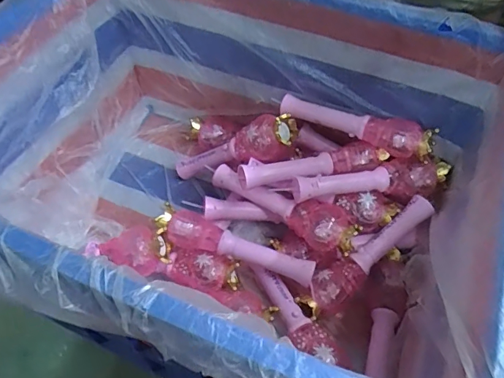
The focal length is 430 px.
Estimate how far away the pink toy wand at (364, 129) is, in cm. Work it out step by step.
Edges: (279, 112), (429, 144)
Real size ≈ 30.4 cm
Size in pixels = √((429 - 279)² + (144 - 112)²) = 153 px
Depth = focal length · real size / size in pixels = 430 · 30.4 / 153 = 85.4 cm
